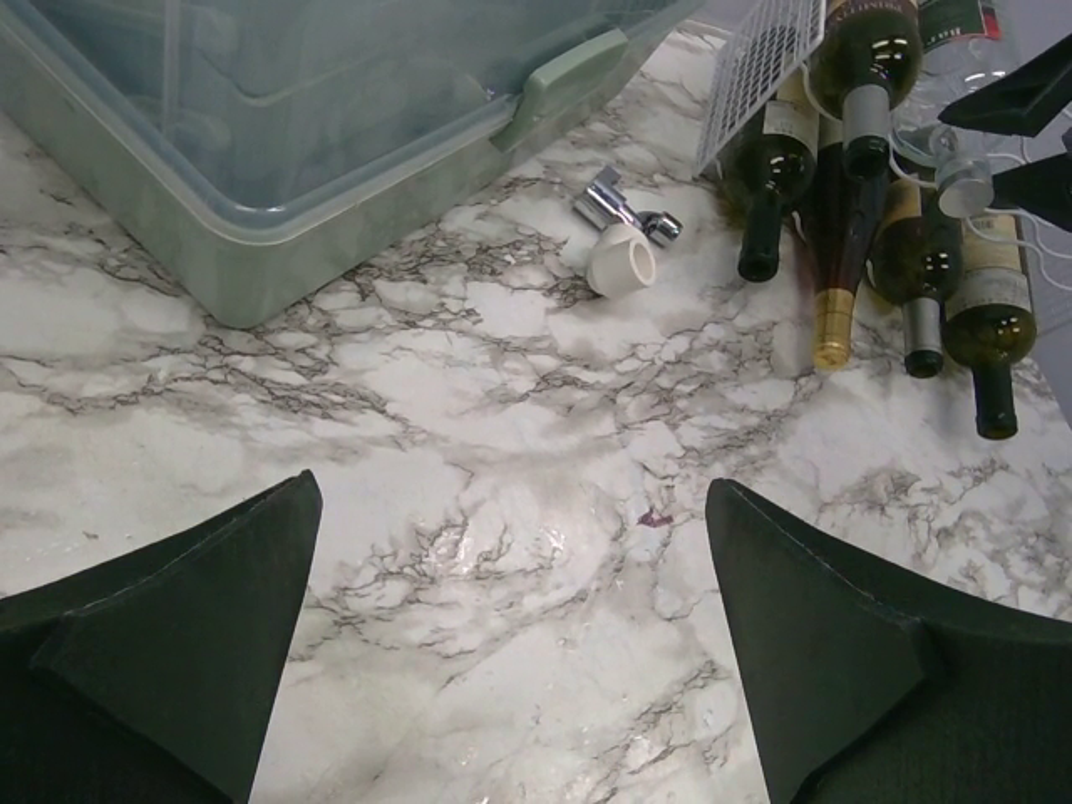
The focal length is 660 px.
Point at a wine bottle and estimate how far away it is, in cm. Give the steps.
Location: (767, 163)
Edges: (720, 156), (806, 189)
Apparent size = sqrt((806 - 720)^2 + (189 - 156)^2) = 92 px
Real size ≈ 7.5 cm
Distance from the camera = focal length * real size / apparent size = 660 * 7.5 / 92 = 53.8 cm
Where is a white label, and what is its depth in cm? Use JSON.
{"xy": [989, 285], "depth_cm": 60.1}
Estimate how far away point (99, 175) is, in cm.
30.6
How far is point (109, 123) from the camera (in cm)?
24.9
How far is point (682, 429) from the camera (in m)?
0.46
